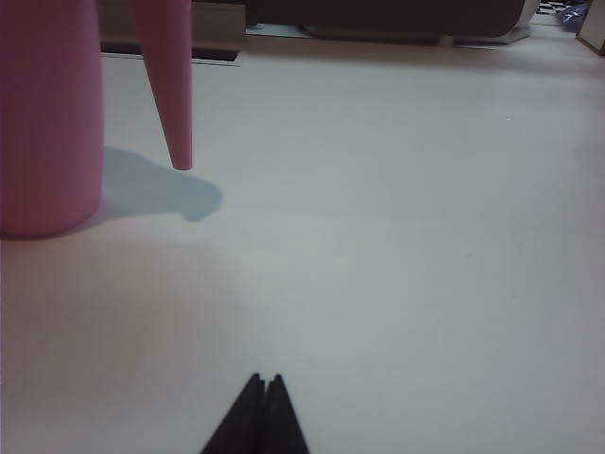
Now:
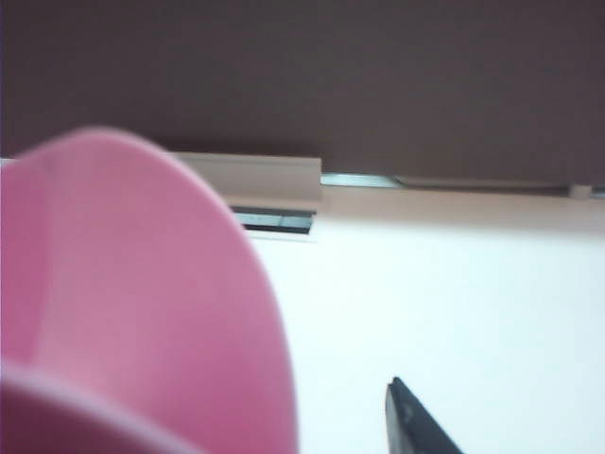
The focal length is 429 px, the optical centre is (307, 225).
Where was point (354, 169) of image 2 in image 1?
[273, 18]
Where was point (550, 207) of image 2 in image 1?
[421, 52]
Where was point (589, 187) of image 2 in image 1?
[452, 38]
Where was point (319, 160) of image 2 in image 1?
[243, 6]
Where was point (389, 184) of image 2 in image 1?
[304, 36]
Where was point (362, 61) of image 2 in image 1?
out of view
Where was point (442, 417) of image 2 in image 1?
on the gripper
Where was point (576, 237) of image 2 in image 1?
[430, 68]
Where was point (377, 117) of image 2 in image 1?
out of view
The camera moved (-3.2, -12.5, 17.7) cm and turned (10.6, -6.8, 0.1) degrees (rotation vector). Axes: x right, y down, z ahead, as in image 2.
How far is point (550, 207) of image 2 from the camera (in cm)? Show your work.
In image 1: (421, 52)
Lens distortion: small
Without the rotation = (421, 52) rotated by (-10.6, 6.8, -0.1) degrees = (469, 134)
Shift in x = 469 - 550 = -81 px
Pixels from centre = 469 - 307 = 162 px
Depth = (focal length × move right - pixels from centre × move ahead) / shift = (429 × (-3.2) - 162 × 17.7) / (-81) = (-1372.8 - 2867.4) / (-81) = -4240.2 / (-81) = 52.3 cm
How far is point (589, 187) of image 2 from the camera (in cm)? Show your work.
In image 1: (452, 38)
Lens distortion: small
Without the rotation = (452, 38) rotated by (-10.6, 6.8, -0.1) degrees = (500, 120)
Shift in x = 500 - 589 = -89 px
Pixels from centre = 500 - 307 = 193 px
Depth = (focal length × move right - pixels from centre × move ahead) / shift = (429 × (-3.2) - 193 × 17.7) / (-89) = (-1372.8 - 3416.1) / (-89) = -4788.9 / (-89) = 53.8 cm
